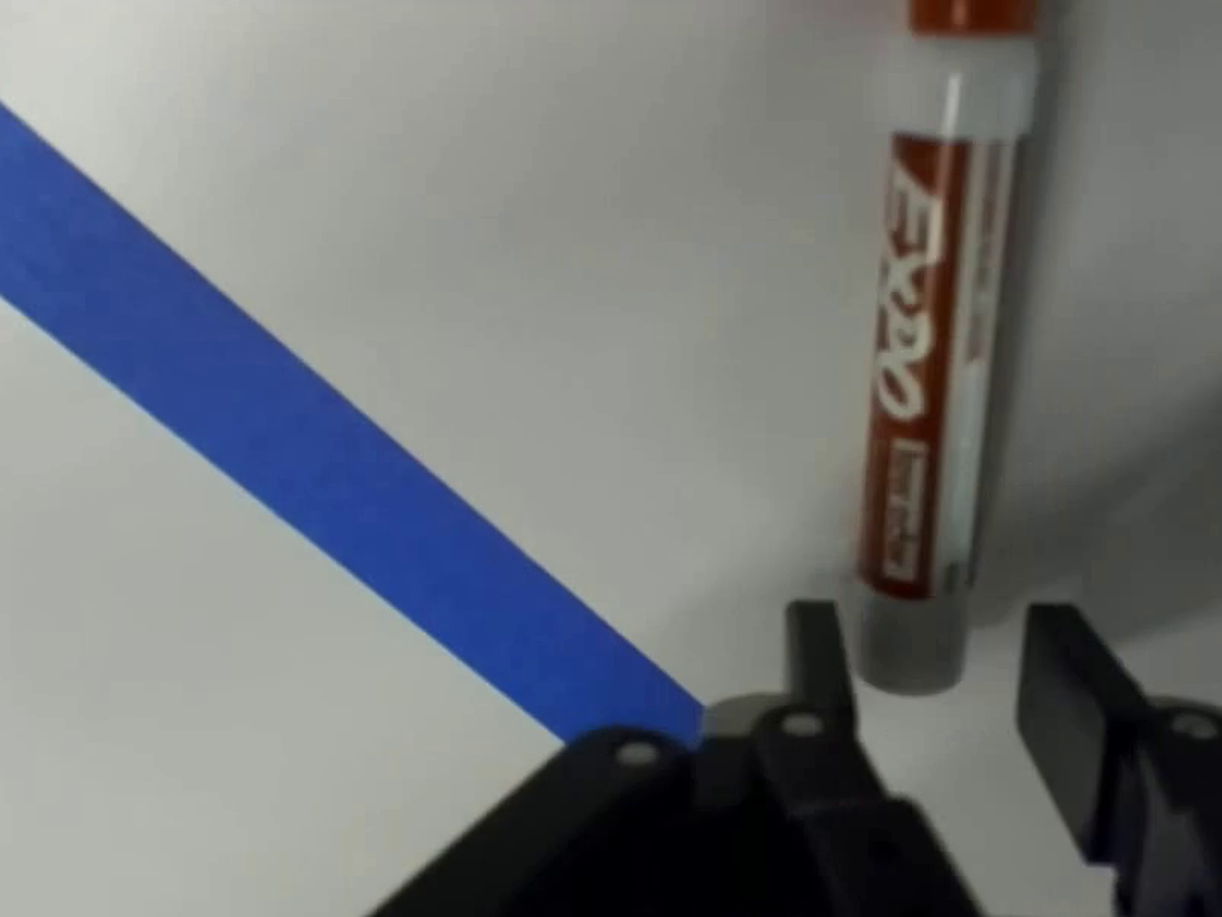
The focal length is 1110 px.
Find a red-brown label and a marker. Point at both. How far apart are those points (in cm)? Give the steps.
Red-brown label: at (902, 502), depth ≈ 16.2 cm
Marker: at (937, 349), depth ≈ 15.0 cm
Difference across the image ≈ 2.0 cm
Depth difference = 16.2 - 15.0 = 1.2 cm
Distance = √(difference across the image² + depth difference²) = √(2.0² + 1.2²) = 2.3 cm
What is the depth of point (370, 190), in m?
0.150
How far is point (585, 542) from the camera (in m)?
0.178
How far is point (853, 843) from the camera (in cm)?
9.7
